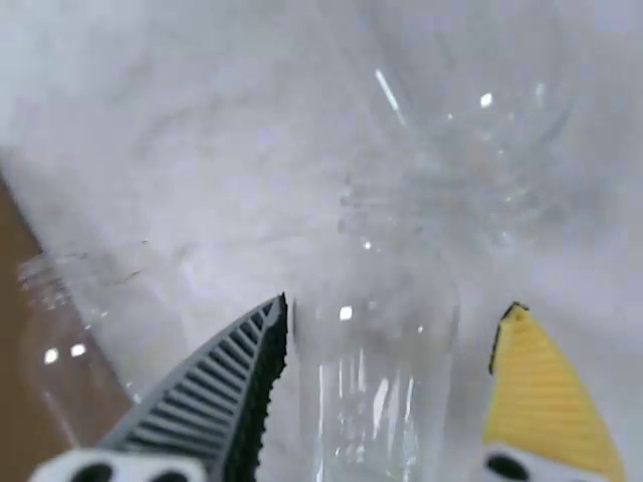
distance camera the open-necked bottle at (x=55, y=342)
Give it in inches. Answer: 6.3
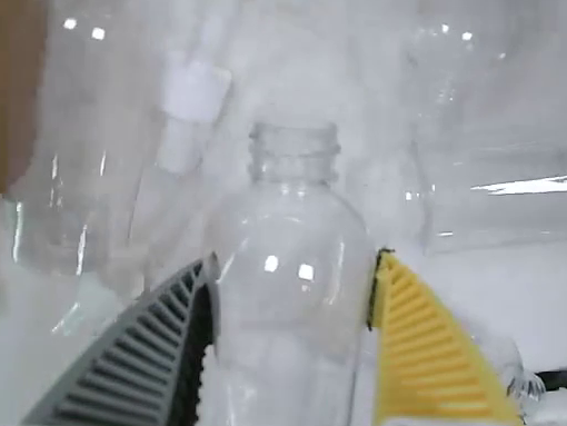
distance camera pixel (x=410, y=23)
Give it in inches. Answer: 6.9
